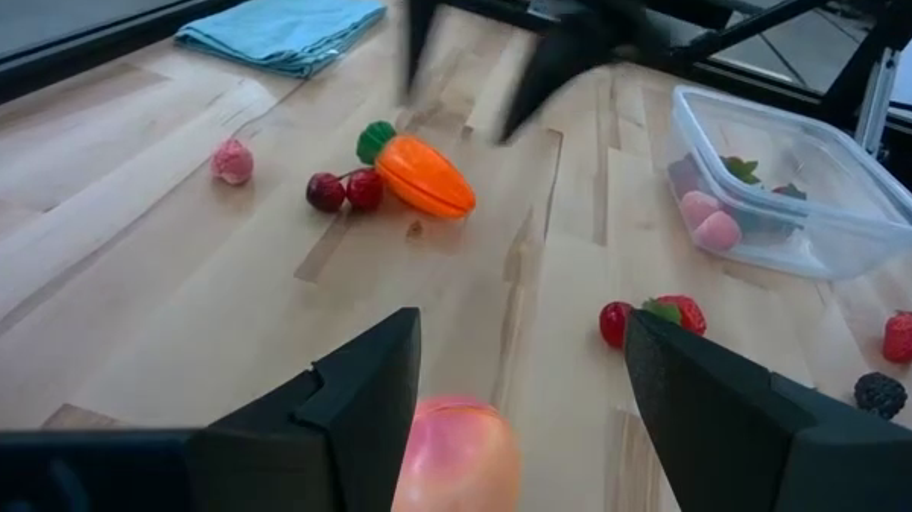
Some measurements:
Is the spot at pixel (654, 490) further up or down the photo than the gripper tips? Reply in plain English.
The spot at pixel (654, 490) is further down in the photo.
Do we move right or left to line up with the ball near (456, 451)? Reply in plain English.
Measured against the claw, the ball near (456, 451) lies left.
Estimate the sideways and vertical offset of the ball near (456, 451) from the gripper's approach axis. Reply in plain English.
In the tool frame, pointing the fingers straight at the ball near (456, 451) calls for a shift of 2 centimeters left and 8 centimeters down.
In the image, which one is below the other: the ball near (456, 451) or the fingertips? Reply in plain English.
In the image, the ball near (456, 451) is below the fingertips.
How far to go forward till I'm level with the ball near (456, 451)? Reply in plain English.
Moving straight along its axis, the tool tip reaches the level of the ball near (456, 451) after 5 centimeters.
